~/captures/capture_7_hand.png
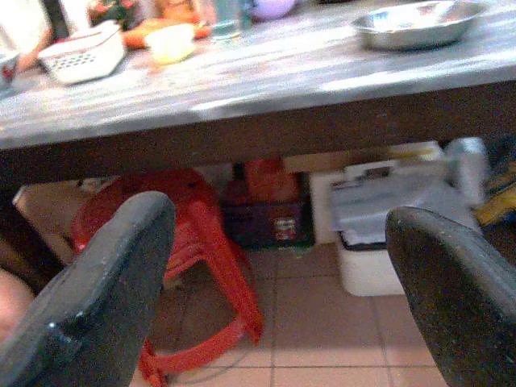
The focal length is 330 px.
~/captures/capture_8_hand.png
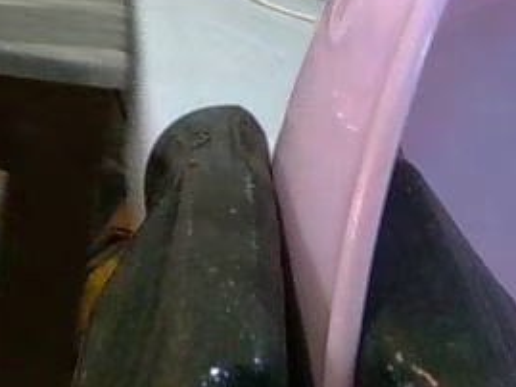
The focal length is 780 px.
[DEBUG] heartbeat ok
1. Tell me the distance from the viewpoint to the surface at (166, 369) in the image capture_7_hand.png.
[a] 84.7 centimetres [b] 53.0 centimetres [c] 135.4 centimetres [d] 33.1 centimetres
[a]
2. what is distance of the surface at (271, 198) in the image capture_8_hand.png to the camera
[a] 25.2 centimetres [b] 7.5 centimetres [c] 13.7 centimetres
[b]
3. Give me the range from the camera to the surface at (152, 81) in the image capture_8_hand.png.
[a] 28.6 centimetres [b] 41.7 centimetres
[b]
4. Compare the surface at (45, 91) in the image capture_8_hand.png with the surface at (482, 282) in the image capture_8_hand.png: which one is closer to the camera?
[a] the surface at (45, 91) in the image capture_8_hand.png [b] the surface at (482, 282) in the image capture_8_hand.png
[b]
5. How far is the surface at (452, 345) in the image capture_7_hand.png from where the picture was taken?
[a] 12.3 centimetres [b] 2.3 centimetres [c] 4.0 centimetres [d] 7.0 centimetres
[d]
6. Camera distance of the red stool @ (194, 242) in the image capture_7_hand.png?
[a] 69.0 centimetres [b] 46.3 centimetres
[a]
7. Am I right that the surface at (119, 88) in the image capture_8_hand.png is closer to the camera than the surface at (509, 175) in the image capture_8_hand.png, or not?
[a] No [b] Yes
[a]
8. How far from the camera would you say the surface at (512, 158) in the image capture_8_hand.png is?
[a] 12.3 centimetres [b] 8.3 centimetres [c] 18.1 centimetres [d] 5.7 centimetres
[a]
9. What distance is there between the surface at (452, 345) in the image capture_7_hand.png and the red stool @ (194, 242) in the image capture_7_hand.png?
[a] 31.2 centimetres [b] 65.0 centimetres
[b]
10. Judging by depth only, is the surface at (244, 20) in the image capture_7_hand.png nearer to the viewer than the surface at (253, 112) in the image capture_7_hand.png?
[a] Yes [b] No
[b]
